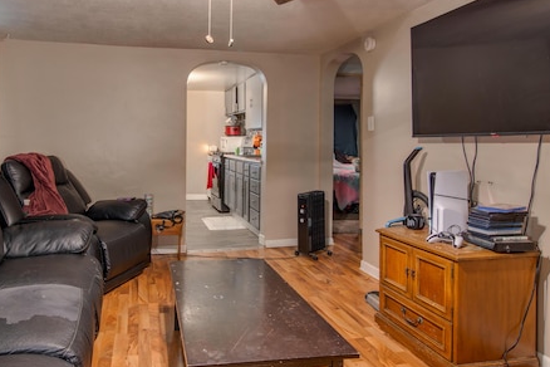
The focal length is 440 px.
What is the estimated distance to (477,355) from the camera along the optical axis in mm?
2254

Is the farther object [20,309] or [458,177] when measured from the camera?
[458,177]

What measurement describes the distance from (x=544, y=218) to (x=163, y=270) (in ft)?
9.92

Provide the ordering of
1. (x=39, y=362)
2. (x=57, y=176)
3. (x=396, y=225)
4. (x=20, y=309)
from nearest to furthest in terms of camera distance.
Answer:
(x=39, y=362) < (x=20, y=309) < (x=396, y=225) < (x=57, y=176)

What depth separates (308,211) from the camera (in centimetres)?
456

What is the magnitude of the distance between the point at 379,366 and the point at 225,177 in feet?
17.2

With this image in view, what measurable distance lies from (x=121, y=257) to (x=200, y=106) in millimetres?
5986

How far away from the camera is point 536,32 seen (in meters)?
2.17

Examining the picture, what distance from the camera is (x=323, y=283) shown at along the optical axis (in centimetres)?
377

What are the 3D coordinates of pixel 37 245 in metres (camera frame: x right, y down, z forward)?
(-1.44, 0.38, 2.56)

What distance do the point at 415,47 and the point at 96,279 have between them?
96.7 inches

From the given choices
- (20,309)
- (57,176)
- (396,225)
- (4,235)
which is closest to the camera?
(20,309)

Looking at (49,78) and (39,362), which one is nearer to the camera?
(39,362)

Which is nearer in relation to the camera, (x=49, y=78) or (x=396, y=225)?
(x=396, y=225)

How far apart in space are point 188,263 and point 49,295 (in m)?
0.95

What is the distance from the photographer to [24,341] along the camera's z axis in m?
1.41

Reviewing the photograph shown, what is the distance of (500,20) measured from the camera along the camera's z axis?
92.7 inches

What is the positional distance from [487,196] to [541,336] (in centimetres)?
79

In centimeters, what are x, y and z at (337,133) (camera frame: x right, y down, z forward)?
(110, -89, 786)

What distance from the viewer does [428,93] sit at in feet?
9.51

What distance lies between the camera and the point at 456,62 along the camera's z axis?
2.64m

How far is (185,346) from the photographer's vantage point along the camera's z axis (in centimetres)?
152

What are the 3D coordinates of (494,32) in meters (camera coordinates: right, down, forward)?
(1.16, -0.81, 2.39)
